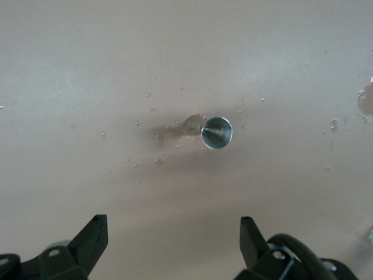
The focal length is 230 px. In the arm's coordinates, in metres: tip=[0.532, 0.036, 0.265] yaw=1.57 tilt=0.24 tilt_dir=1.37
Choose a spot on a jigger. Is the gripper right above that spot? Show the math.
Jigger: at (216, 132)
Spot straight below the gripper: (148, 157)
Offset right in the picture ~ 0.095 m
Offset up in the picture ~ 0.053 m
Picture right, in the arm's axes = (cos(yaw), sin(yaw)) = (cos(1.57), sin(1.57)) = (0.001, 1.000)
Picture up, in the arm's axes = (-sin(yaw), cos(yaw)) = (-1.000, 0.001)
Move = offset right * picture right + offset up * picture up = 0.095 * (0.001, 1.000) + 0.053 * (-1.000, 0.001) = (-0.053, 0.095) m
New position = tip + move = (0.532, 0.036) + (-0.053, 0.095) = (0.479, 0.131) m
Distance to move = sqrt((-0.053)**2 + 0.095**2) = 0.109 m
Lined up (within 0.02 m)? 0.109 >= 0.02, so no
